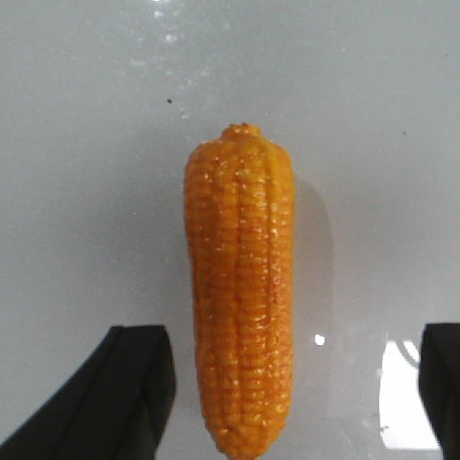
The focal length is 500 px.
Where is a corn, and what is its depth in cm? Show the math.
Position in the image: (239, 180)
Opposite edges: (194, 295), (291, 295)
Size in the image = 291 - 194 = 97 px
Physical size ≈ 3.8 cm
Distance from the camera = focal length · physical size / size in the image = 500 · 3.8 / 97 = 19.6 cm
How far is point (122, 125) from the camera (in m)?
0.23
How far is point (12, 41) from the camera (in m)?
0.24
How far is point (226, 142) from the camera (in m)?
0.19
